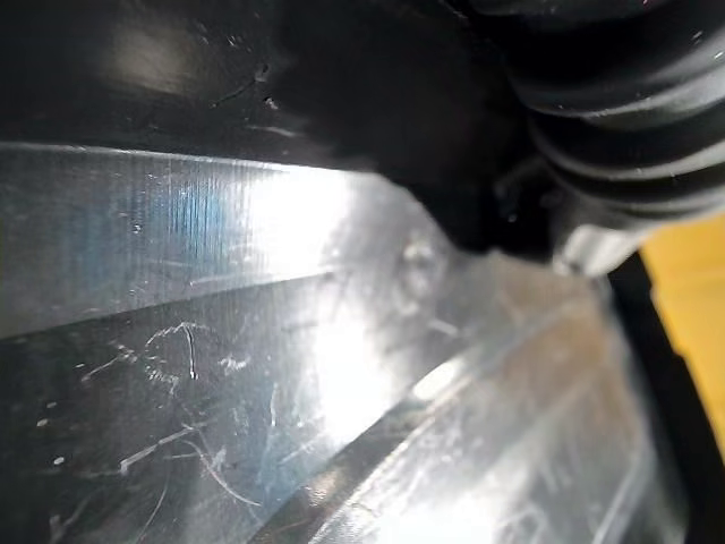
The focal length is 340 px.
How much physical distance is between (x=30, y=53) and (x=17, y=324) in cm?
3.2

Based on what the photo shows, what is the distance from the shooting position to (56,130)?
4.1 cm

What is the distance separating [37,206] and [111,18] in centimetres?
2.7

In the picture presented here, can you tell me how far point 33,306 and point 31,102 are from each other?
0.079 ft

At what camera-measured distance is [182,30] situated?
0.05 metres

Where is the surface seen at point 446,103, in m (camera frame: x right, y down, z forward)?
(0.018, -0.042, 0.081)

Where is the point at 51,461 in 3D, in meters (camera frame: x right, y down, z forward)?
(-0.038, 0.021, 0.040)

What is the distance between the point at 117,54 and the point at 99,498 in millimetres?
58

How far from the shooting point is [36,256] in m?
0.04

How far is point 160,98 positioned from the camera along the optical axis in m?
0.05

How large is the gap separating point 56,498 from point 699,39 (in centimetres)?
10.7

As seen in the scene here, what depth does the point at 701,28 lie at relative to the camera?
0.183 ft

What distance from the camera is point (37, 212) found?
4.1 centimetres

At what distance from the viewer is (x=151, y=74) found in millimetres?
48

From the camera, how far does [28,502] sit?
3.8 centimetres

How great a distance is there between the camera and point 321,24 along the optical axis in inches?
2.53

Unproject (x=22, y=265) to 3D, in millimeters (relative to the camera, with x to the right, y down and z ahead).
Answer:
(-41, -2, 40)
